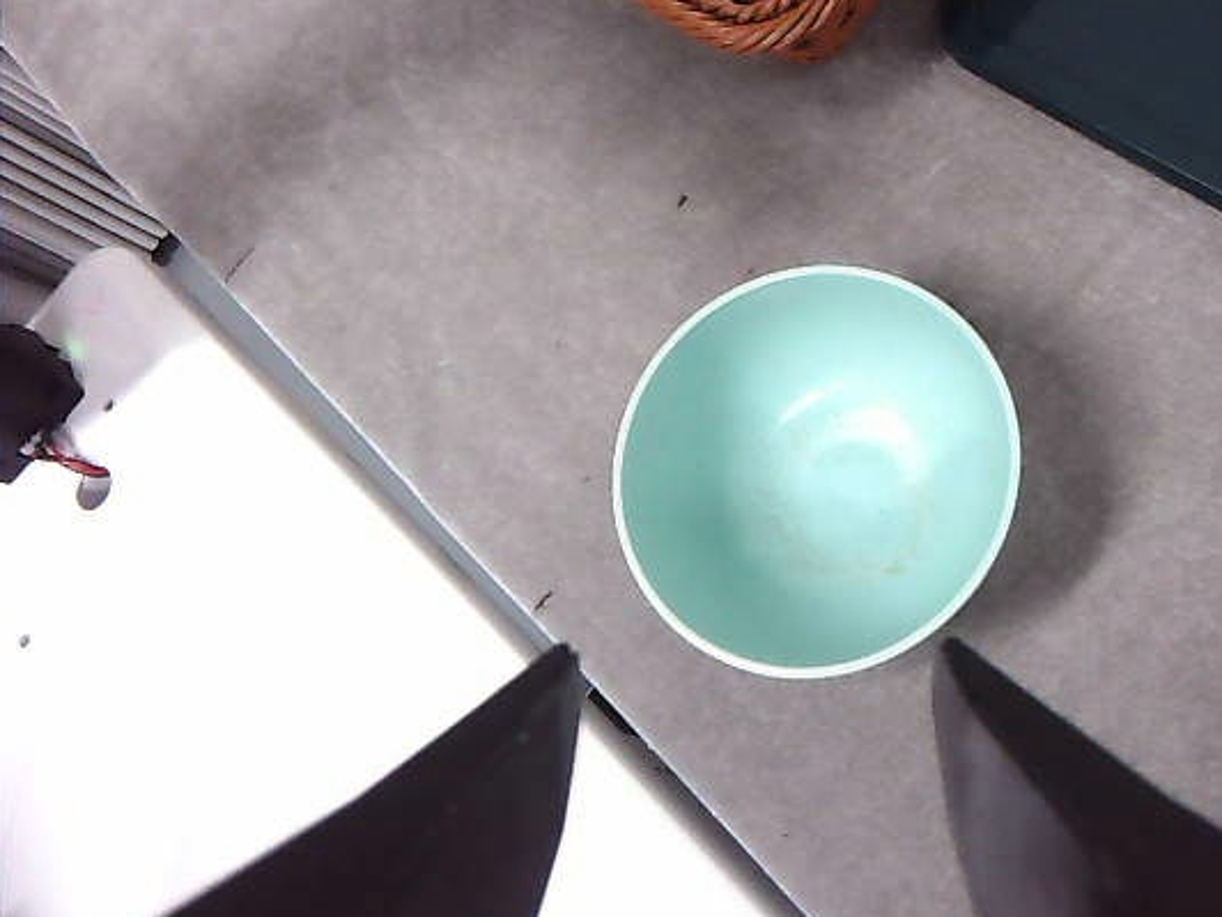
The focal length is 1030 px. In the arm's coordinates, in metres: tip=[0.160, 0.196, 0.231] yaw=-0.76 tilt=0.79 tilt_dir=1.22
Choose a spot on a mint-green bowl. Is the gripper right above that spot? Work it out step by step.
Mint-green bowl: pixel (816, 444)
Going straight down, the gripper lands at: (1008, 750)
Gap right in the picture ≈ -0.055 m
Gap up in the picture ≈ 0.099 m
Picture right, in the arm's axes = (cos(yaw), sin(yaw)) = (cos(-0.76), sin(-0.76)) = (0.725, -0.689)
Picture up, in the arm's axes = (-sin(yaw), cos(yaw)) = (0.689, 0.725)
Move = gap right × picture right + gap up × picture up = -0.055 × (0.725, -0.689) + 0.099 × (0.689, 0.725) = (0.028, 0.110) m
New position = tip + move = (0.160, 0.196) + (0.028, 0.110) = (0.188, 0.306) m
Length of the move = √(0.028² + 0.110²) = 0.114 m
Lined up (within 0.02 m)? 0.114 ≥ 0.02, so no
